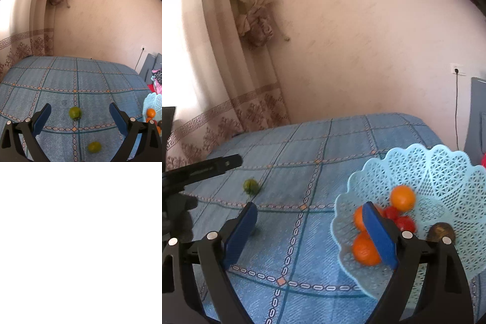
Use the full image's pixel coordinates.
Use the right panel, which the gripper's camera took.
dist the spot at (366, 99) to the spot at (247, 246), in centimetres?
116.2 cm.

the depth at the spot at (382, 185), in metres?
0.222 m.

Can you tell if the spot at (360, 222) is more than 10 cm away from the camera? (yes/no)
Yes.

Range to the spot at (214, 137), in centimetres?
60.4 cm.

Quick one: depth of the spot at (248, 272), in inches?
6.2 in.

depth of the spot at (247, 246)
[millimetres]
194 mm.

